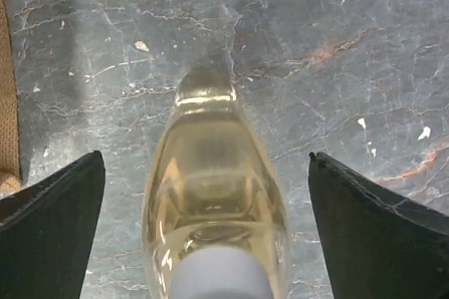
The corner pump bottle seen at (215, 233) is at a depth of 5.0 inches.
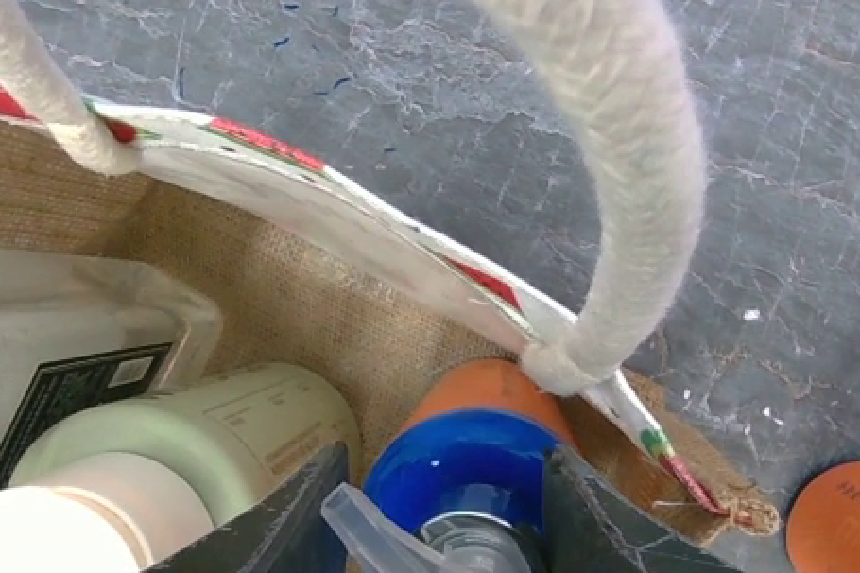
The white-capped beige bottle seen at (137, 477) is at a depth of 6.3 inches.
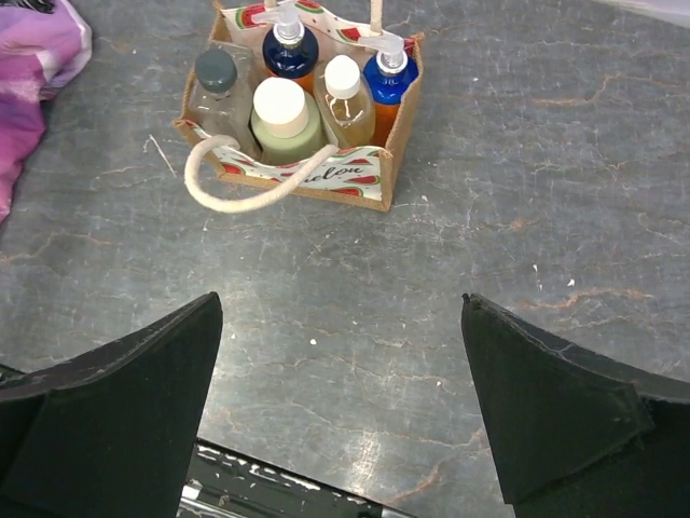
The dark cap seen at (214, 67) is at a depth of 14.4 inches.
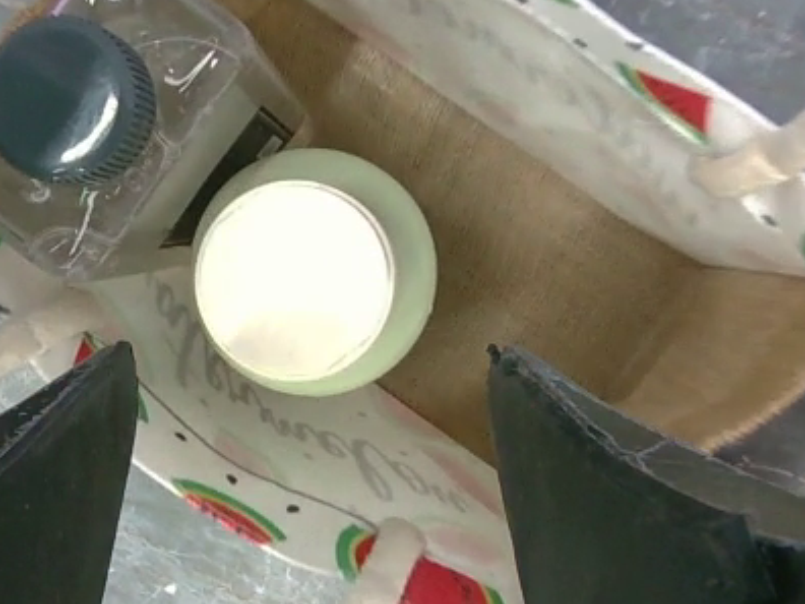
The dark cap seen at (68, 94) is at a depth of 6.4 inches.
